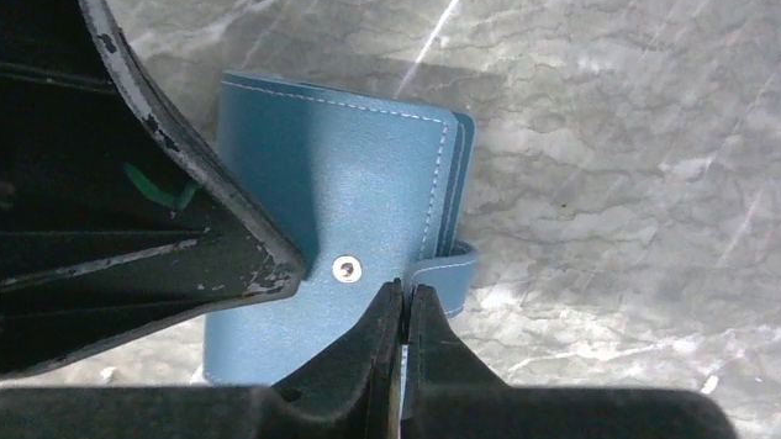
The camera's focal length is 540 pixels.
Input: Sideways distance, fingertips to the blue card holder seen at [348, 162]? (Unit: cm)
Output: 1.8 cm to the left
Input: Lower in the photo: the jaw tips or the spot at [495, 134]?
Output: the jaw tips
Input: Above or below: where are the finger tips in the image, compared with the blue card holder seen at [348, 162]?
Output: below
